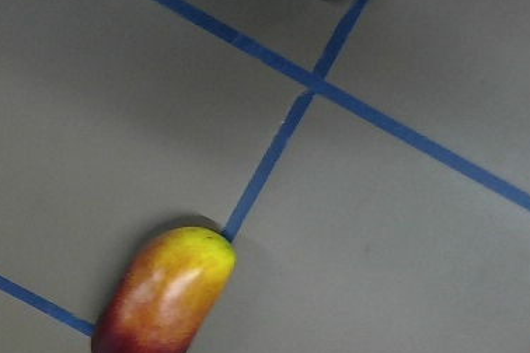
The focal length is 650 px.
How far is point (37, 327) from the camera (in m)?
0.476
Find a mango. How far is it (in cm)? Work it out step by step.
Location: (174, 279)
Opposite edges: (122, 280), (200, 324)
Span in pixels = sqrt((200 - 122)**2 + (324 - 280)**2) = 90 px
Actual span ~ 5.8 cm
Depth = focal length * actual span / span in pixels = 650 * 5.8 / 90 = 41.9 cm
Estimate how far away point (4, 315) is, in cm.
47.5
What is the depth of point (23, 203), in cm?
46.0
